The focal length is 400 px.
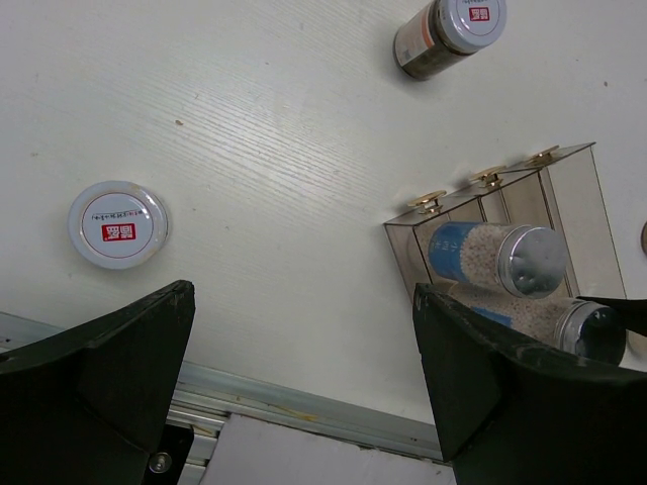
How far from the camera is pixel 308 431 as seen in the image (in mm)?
421

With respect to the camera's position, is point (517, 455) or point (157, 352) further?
point (157, 352)

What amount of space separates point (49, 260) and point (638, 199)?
70.9 cm

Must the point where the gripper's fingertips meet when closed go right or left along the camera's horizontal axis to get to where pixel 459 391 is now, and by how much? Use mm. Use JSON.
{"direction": "right", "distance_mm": 42}

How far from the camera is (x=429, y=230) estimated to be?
1.390 feet

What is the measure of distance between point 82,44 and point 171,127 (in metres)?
0.096

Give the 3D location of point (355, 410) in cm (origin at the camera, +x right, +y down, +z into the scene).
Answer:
(4.4, 18.2, 43.7)

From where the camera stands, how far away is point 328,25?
0.394 meters

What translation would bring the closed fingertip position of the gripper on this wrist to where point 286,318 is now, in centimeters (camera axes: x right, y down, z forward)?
(-2.5, 5.7, 25.6)

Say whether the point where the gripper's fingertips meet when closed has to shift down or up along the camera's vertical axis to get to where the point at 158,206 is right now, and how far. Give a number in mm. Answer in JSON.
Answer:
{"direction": "up", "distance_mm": 44}

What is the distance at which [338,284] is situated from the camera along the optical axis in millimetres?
419

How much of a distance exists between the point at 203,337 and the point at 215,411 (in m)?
0.077

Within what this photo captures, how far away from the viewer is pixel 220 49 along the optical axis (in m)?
0.366

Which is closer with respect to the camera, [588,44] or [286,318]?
[286,318]

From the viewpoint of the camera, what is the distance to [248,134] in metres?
0.380

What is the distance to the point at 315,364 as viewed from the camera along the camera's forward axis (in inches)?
16.48

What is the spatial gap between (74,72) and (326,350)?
0.347m

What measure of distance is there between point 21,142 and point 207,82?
16.3 centimetres

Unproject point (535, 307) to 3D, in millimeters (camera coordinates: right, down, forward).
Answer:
(184, 51, 330)

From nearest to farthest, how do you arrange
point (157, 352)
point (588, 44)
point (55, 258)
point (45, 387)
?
point (45, 387), point (157, 352), point (55, 258), point (588, 44)

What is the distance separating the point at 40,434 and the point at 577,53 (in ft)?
2.060

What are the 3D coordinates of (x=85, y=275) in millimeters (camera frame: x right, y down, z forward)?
(-203, 26, 347)

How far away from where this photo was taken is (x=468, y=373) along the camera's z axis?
94 mm

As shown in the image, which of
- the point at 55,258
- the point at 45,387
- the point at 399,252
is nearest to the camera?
the point at 45,387

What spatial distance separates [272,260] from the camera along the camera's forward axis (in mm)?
396

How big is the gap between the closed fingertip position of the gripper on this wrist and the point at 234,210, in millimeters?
248

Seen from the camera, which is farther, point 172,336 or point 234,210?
point 234,210
